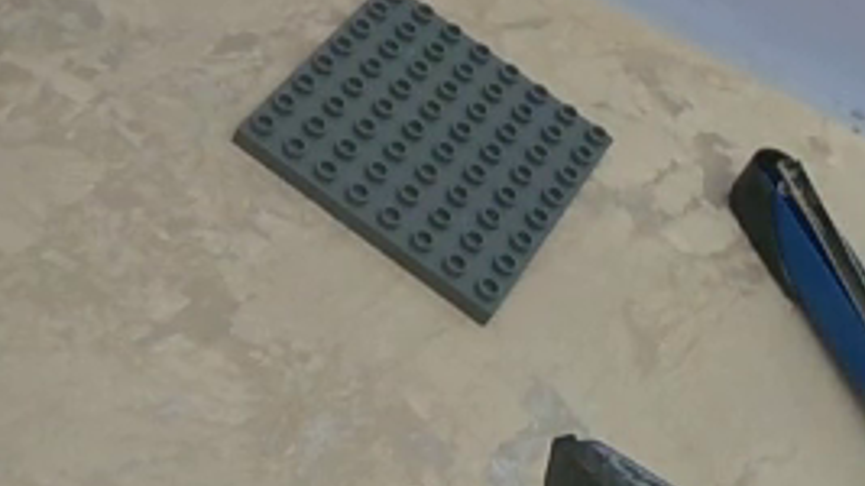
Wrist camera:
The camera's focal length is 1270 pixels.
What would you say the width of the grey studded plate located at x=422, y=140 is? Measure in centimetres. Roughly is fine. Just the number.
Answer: 12
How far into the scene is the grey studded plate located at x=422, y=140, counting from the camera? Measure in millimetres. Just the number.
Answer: 540
